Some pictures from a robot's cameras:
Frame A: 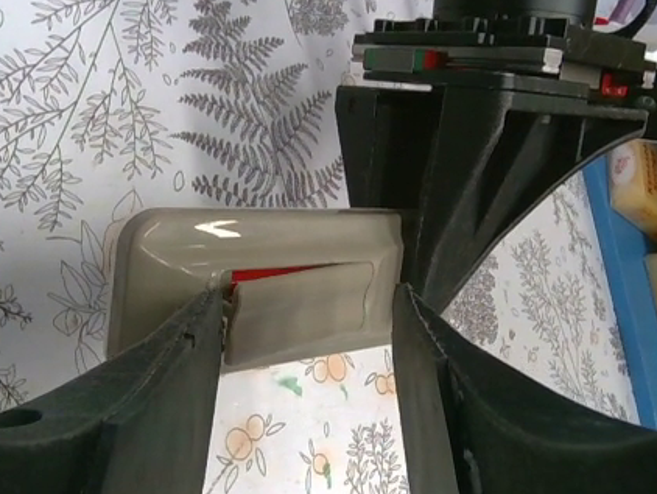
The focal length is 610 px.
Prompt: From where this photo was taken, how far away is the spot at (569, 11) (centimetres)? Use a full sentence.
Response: The spot at (569, 11) lies at roughly 19.8 centimetres from the camera.

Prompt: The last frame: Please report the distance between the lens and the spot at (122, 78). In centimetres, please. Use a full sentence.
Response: The depth of the spot at (122, 78) is 24.7 centimetres.

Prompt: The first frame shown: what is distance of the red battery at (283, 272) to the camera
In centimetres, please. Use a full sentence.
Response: The estimated depth of the red battery at (283, 272) from the camera is 17.6 centimetres.

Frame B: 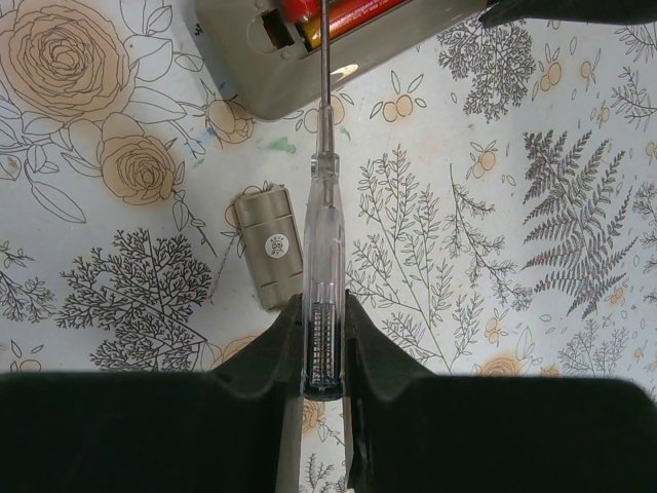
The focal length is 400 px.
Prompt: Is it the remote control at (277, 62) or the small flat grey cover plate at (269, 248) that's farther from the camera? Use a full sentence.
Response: Comparing how far the remote control at (277, 62) and the small flat grey cover plate at (269, 248) are from the camera, the farther is the small flat grey cover plate.

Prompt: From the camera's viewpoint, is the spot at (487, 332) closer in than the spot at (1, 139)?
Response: no

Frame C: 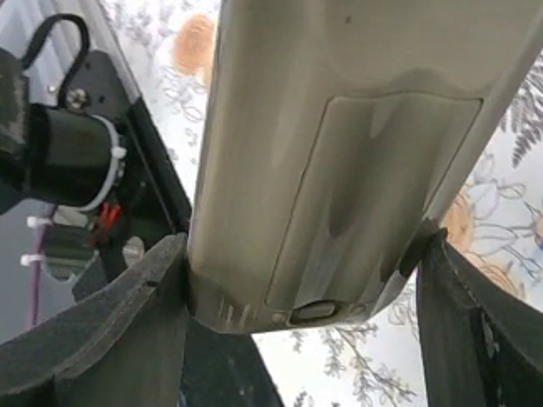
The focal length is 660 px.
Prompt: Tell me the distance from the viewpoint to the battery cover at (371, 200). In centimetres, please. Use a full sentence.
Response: Seen from the camera, the battery cover at (371, 200) lies at a depth of 11.3 centimetres.

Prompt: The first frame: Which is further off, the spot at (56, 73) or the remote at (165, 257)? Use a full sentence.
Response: Comparing the spot at (56, 73) with the remote at (165, 257), the object at greater depth is the spot at (56, 73).

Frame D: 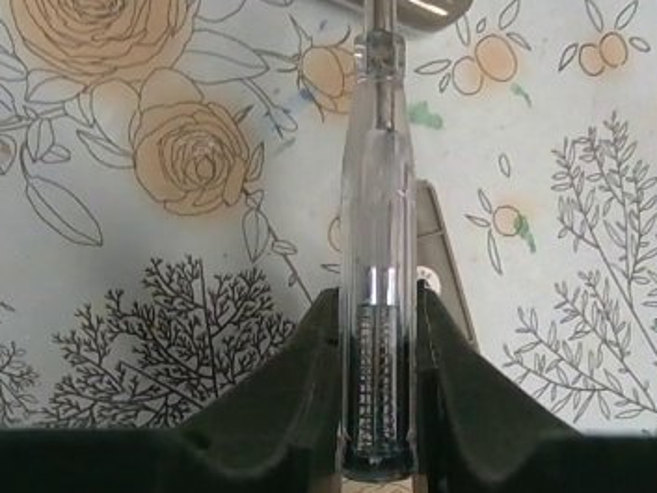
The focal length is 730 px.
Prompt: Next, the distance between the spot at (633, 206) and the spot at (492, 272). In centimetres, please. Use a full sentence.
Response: Taking depth into account, the spot at (633, 206) and the spot at (492, 272) are 4.7 centimetres apart.

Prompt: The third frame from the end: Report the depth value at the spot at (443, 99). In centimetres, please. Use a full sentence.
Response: The scene depth at the spot at (443, 99) is 19.4 centimetres.

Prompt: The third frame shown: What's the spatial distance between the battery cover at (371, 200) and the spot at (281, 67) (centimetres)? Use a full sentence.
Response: The battery cover at (371, 200) and the spot at (281, 67) are 3.4 centimetres apart.

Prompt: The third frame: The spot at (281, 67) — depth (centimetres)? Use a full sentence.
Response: The spot at (281, 67) appears at a camera distance of 8.9 centimetres.

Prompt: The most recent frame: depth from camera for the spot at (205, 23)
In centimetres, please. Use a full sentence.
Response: From where the picture was taken, the spot at (205, 23) is about 17.1 centimetres away.

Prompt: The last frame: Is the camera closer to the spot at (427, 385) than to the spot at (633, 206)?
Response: yes

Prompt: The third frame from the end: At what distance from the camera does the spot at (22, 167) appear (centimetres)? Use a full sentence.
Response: The spot at (22, 167) lies at roughly 13.8 centimetres from the camera.

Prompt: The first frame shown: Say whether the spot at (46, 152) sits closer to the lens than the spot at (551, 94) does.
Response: no

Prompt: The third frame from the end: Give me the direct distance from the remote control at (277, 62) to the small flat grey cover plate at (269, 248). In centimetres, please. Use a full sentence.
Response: A straight line from the remote control at (277, 62) to the small flat grey cover plate at (269, 248) would be 7.7 centimetres long.

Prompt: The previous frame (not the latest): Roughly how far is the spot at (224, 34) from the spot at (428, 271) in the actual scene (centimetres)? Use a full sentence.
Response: The straight-line distance between the spot at (224, 34) and the spot at (428, 271) is 7.1 centimetres.

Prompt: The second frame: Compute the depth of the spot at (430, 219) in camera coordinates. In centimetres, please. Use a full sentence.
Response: The spot at (430, 219) lies at roughly 21.2 centimetres from the camera.

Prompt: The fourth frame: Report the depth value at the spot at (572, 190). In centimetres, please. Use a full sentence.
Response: The camera sees the spot at (572, 190) at a depth of 19.4 centimetres.

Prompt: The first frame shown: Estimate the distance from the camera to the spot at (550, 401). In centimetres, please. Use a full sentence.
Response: The scene depth at the spot at (550, 401) is 8.4 centimetres.

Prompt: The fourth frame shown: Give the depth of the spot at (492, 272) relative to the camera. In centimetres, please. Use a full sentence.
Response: The spot at (492, 272) appears at a camera distance of 18.9 centimetres.

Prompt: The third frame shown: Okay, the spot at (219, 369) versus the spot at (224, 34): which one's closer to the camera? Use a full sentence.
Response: Between the spot at (219, 369) and the spot at (224, 34), the one closer to the camera is the spot at (224, 34).

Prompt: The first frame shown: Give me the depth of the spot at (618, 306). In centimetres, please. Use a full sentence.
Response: The depth of the spot at (618, 306) is 46.8 centimetres.

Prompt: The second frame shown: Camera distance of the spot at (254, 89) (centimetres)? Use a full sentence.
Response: From the lens, the spot at (254, 89) is about 14.5 centimetres away.

